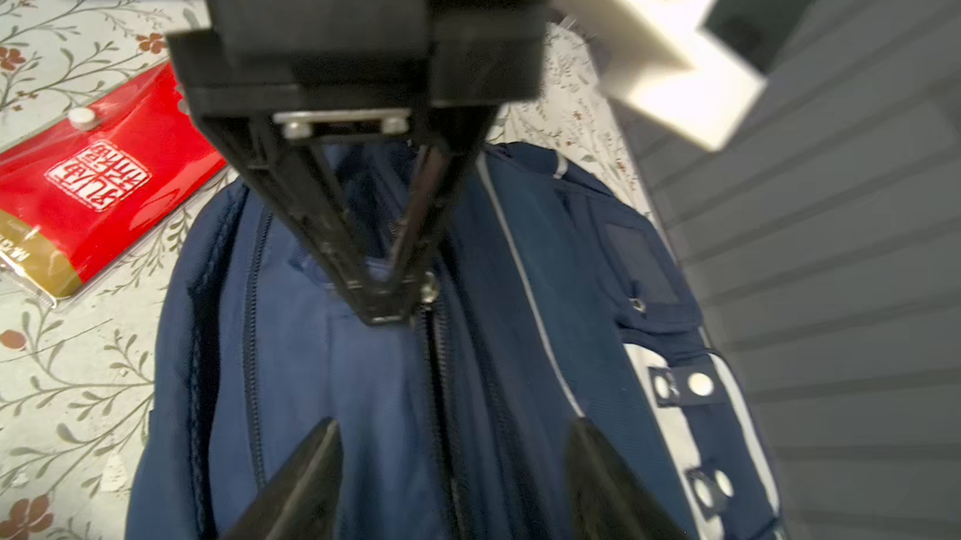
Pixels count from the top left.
left or right from the fingertips to the red pack at (51, 207) - left
approach-axis distance from fingertips to the red pack at (51, 207) - 13.3 cm
